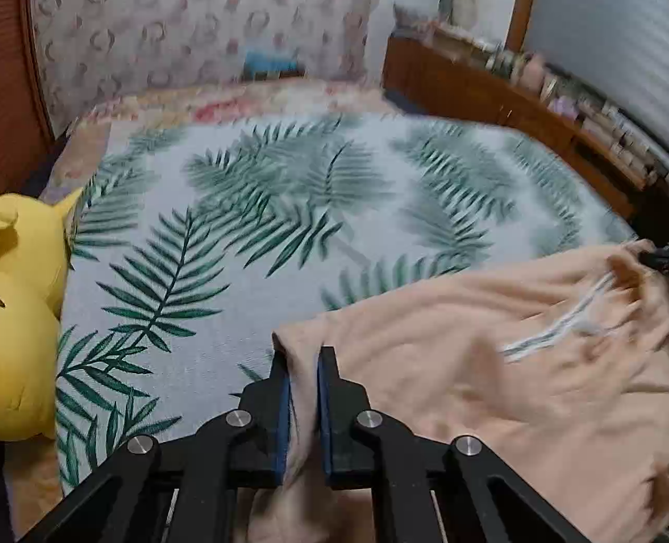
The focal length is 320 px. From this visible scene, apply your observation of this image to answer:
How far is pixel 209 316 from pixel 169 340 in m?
0.02

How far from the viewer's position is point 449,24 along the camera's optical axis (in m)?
1.69

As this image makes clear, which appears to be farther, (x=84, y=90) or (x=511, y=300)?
(x=84, y=90)

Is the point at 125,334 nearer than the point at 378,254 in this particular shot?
Yes

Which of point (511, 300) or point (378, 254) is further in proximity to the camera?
point (378, 254)

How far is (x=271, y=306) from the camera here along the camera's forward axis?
0.16 metres

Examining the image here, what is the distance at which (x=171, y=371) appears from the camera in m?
0.13

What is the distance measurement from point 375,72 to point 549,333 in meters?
2.48

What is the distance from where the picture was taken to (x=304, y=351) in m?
0.11

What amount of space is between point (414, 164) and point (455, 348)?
0.682 ft

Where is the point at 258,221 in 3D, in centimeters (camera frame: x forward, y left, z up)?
(21.0, 5.0, 3.4)

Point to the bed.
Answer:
(261,241)

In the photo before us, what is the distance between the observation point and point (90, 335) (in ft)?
0.43

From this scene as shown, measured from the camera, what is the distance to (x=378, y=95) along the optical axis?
1359 mm

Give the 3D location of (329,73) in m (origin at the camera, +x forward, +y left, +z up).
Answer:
(1.930, 0.009, 1.375)

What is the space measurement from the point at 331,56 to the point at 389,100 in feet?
2.88

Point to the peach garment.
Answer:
(495,371)

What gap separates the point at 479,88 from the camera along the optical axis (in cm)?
143.5

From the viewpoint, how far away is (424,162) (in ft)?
1.00
